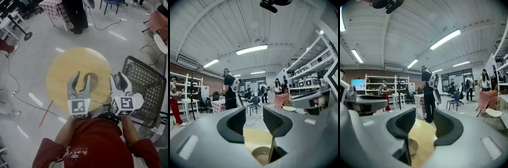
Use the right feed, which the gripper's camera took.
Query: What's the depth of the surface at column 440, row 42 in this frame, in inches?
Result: 50.8 in
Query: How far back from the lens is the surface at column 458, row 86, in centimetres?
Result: 449.7 cm
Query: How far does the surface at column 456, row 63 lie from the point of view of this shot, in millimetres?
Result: 3297 mm
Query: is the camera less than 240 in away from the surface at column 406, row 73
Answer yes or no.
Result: yes
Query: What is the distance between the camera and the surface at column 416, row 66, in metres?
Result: 4.032 m
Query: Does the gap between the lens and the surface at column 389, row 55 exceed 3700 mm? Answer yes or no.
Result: no
